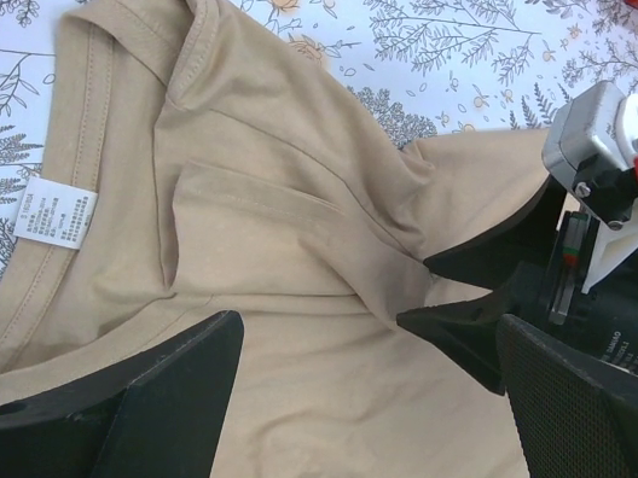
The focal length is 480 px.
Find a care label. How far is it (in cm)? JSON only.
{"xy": [56, 211], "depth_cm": 23.5}
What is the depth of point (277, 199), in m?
0.289
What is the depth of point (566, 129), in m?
0.181
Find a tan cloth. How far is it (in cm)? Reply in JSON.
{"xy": [260, 197], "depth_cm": 28.4}
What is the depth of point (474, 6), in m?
0.354
